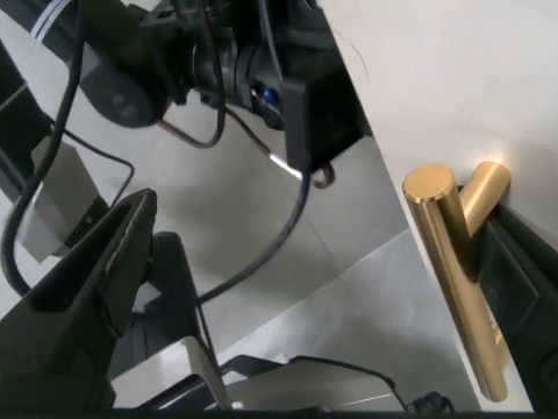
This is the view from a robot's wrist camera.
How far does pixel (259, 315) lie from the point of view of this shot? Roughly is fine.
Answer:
Roughly 87 centimeters.
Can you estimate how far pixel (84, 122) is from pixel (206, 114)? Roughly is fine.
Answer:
Roughly 18 centimeters.
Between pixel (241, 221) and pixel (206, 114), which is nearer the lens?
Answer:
Pixel (206, 114).
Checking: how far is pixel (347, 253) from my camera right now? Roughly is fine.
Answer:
Roughly 81 centimeters.
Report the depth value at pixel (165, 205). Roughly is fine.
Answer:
Roughly 66 centimeters.
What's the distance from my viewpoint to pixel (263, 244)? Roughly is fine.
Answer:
Roughly 75 centimeters.
